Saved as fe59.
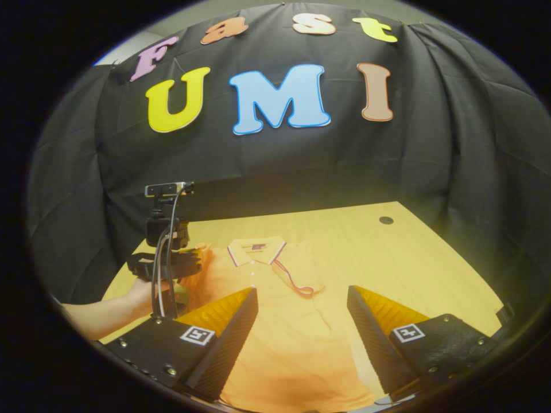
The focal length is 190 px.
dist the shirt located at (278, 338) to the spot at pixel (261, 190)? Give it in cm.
About 55.2 cm.
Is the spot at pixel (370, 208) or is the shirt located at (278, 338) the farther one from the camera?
The spot at pixel (370, 208).
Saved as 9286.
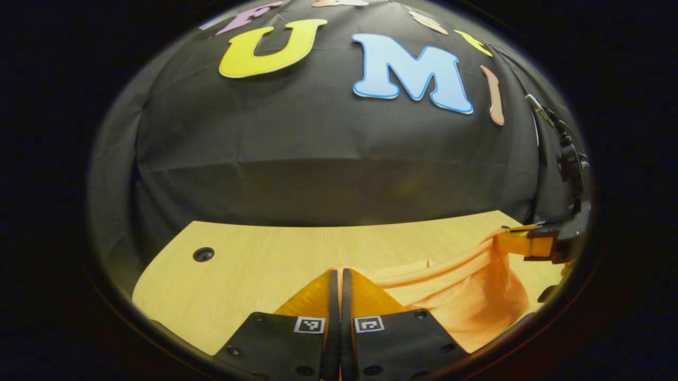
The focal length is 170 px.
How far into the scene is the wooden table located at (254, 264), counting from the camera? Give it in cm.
About 27.8 cm.
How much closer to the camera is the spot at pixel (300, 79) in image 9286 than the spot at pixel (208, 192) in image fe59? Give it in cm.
39.9 cm.
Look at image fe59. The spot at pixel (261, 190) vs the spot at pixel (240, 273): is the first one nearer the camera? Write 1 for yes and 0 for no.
0
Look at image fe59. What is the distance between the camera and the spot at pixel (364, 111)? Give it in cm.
About 52.9 cm.
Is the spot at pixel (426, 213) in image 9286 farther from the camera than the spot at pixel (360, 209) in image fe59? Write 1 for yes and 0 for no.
0
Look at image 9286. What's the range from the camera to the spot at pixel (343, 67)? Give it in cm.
About 29.4 cm.
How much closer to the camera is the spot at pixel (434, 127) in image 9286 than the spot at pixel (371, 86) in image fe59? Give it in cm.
10.0 cm.
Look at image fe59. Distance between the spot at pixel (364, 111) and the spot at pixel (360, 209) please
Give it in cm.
About 43.2 cm.
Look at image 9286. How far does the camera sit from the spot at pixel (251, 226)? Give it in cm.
About 40.9 cm.
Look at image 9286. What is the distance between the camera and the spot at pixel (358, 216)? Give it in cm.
About 44.3 cm.
